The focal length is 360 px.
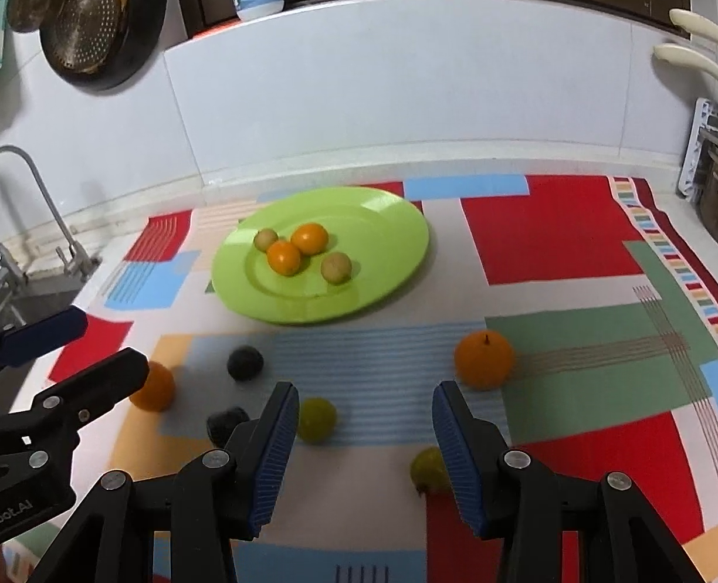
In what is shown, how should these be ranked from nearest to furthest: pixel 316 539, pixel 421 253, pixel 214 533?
pixel 214 533
pixel 316 539
pixel 421 253

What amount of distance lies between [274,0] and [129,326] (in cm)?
40.1

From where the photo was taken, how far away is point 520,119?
1.239 ft

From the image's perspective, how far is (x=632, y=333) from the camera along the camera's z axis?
0.236 meters

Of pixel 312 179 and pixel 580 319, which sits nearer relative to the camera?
pixel 580 319

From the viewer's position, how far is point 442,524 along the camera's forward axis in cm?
16.8

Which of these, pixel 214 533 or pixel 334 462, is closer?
pixel 214 533

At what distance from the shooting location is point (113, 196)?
18.63 inches

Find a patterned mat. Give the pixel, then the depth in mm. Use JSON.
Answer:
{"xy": [595, 359], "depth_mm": 227}

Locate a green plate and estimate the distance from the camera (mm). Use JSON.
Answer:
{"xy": [396, 236], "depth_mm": 352}

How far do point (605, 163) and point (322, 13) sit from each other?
0.401m

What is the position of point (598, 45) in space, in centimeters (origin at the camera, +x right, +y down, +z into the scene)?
(28.9, -30.0, 28.9)

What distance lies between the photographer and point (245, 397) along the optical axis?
25.0 centimetres

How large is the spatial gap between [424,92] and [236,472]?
1.364ft

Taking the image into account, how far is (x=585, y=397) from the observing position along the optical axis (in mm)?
207

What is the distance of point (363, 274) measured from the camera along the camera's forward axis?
0.326m

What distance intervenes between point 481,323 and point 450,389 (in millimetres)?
179

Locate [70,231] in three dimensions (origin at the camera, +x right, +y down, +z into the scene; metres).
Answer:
(-0.530, -0.111, 0.501)

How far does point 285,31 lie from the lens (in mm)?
323
